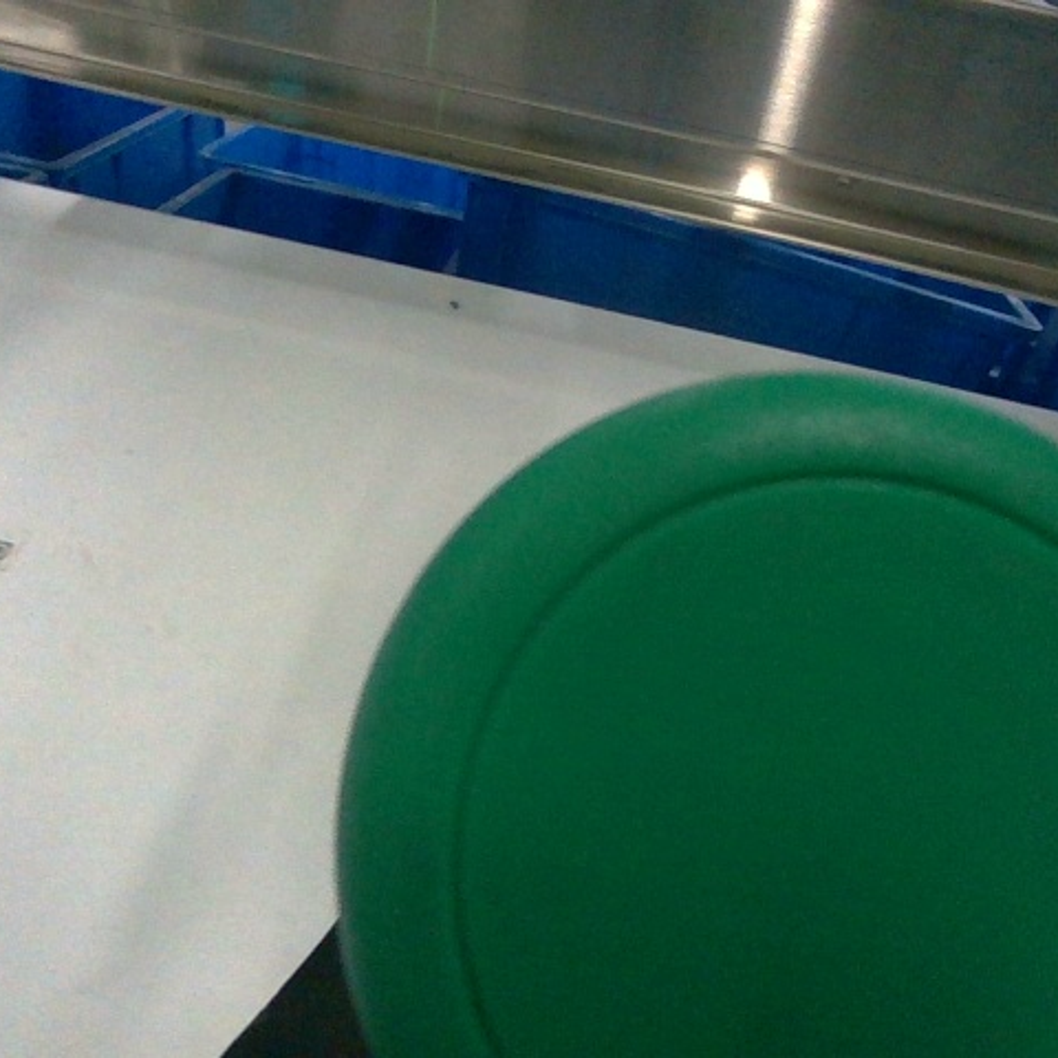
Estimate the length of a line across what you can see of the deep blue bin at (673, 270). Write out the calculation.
Physical size ≈ 48.3 cm
Opposite edges: (466, 224), (1027, 350)
Size in pixels = √((1027 - 466)² + (350 - 224)²) = 575 px
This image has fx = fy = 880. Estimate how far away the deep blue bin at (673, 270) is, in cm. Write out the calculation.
Distance = focal length · physical size / size in pixels = 880 · 48.3 / 575 = 73.9 cm
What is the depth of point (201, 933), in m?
0.244
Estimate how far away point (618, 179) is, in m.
0.382
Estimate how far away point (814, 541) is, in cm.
6.4
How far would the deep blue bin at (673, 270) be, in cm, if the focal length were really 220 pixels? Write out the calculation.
Distance = focal length · physical size / size in pixels = 220 · 48.3 / 575 = 18.5 cm
